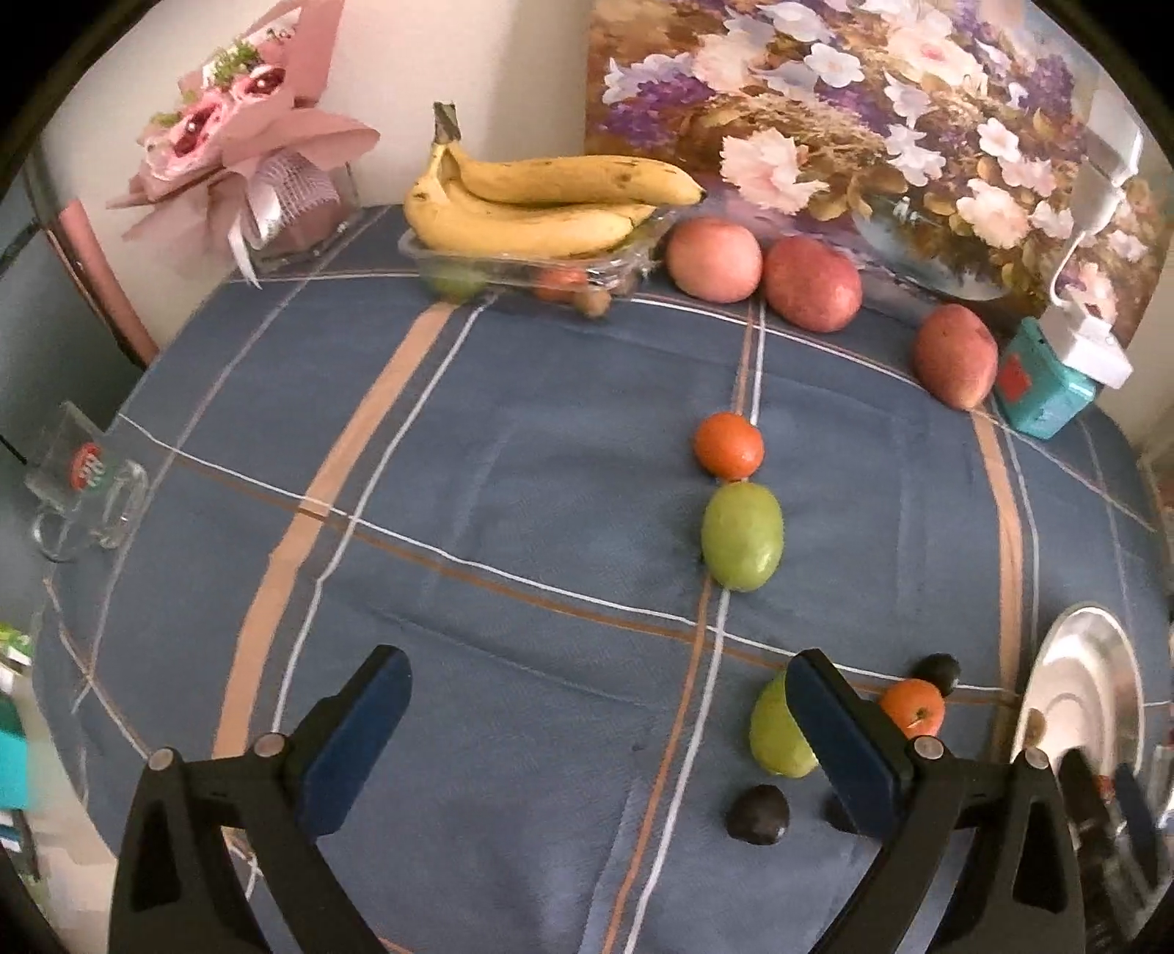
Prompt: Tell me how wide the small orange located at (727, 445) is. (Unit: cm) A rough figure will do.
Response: 4

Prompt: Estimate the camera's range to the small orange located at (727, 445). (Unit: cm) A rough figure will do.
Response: 22

